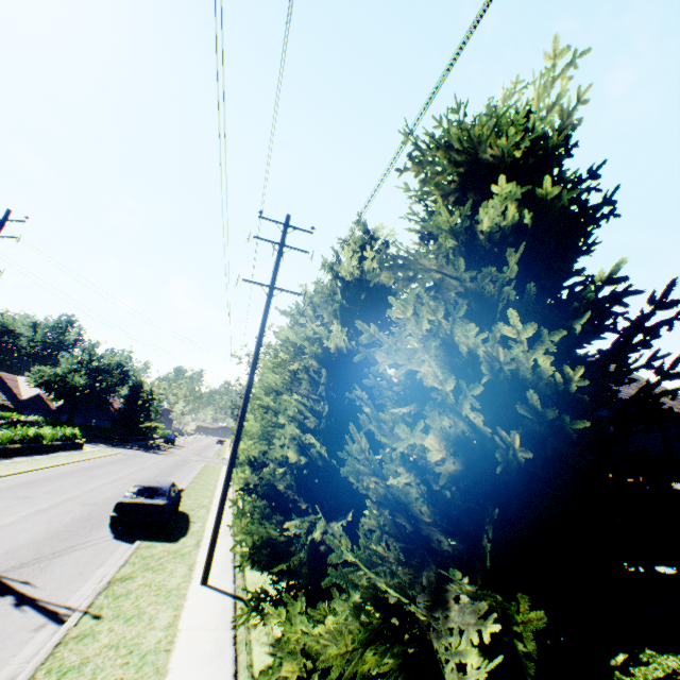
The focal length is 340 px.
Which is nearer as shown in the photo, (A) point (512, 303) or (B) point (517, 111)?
(A) point (512, 303)

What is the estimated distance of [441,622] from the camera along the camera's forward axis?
251 centimetres

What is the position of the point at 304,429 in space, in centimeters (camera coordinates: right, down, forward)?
(-91, 230, 873)

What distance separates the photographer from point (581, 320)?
2752mm

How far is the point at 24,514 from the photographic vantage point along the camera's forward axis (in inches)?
503

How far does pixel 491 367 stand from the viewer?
2773mm

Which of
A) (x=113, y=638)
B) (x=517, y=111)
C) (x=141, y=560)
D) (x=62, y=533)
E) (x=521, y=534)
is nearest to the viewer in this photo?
(x=521, y=534)

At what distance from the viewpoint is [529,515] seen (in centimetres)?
298

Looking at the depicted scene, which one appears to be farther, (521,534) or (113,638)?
(113,638)

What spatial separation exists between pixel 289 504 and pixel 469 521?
7471mm

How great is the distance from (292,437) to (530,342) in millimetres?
6540

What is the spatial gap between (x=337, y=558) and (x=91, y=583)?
8748 mm

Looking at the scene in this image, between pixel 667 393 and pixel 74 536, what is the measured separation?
51.8ft

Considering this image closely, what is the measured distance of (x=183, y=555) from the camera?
11.0 meters

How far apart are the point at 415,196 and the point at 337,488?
6.80 metres

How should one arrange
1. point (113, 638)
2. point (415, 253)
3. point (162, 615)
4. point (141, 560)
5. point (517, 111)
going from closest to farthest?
point (415, 253), point (517, 111), point (113, 638), point (162, 615), point (141, 560)

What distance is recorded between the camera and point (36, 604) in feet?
24.0

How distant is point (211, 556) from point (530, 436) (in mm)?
9895

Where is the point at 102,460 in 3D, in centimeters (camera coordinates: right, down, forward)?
(-2080, 1056, 2978)

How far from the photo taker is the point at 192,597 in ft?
27.5

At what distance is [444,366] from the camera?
3066mm

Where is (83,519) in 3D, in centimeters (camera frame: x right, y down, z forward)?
(-1006, 702, 1333)

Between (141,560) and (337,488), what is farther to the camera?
(141,560)
